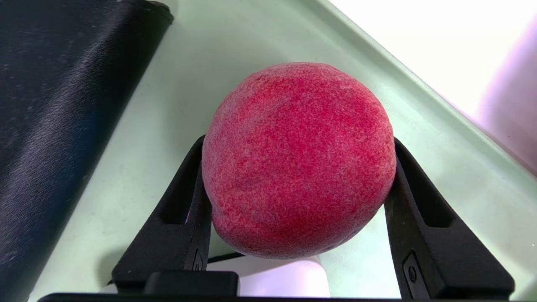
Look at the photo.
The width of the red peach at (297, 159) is 64 mm.
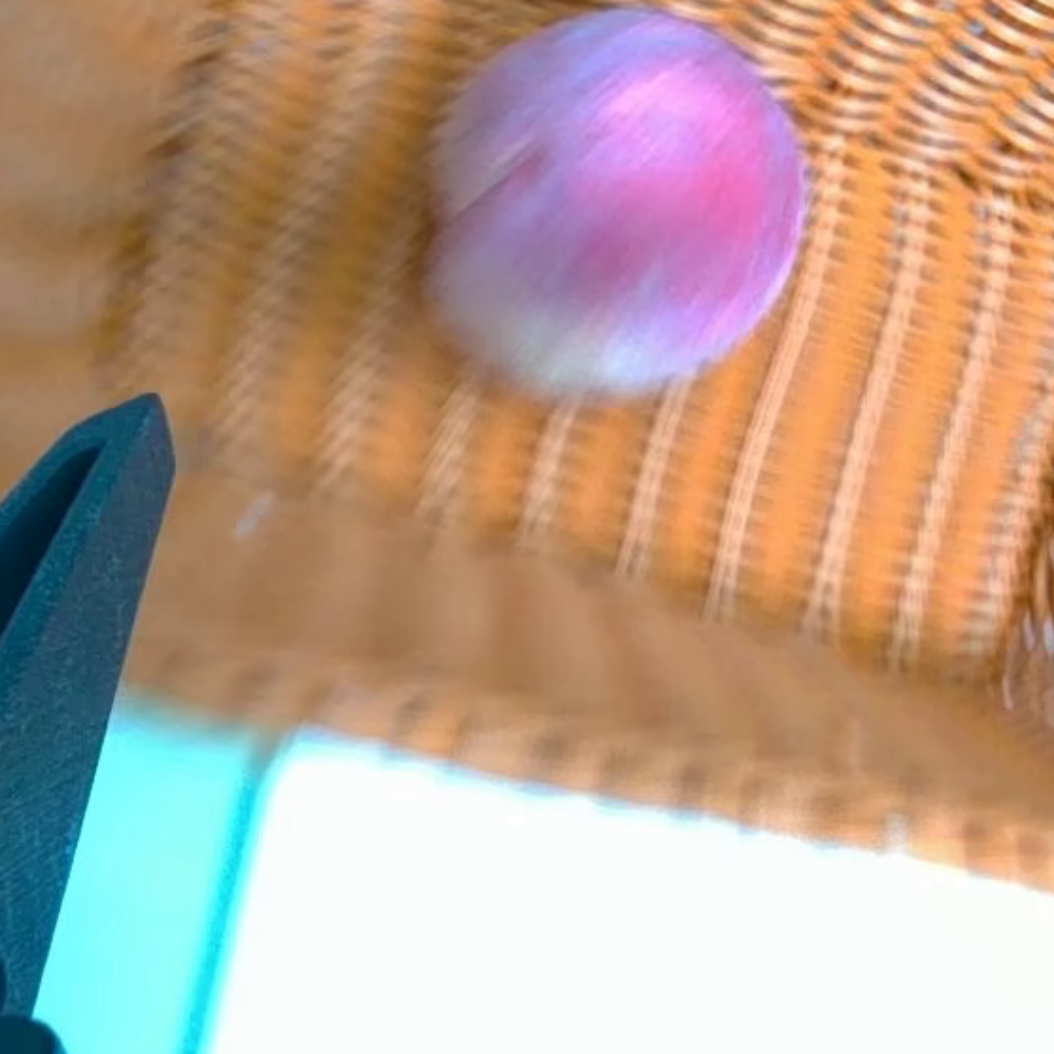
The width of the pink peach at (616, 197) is 71 mm.
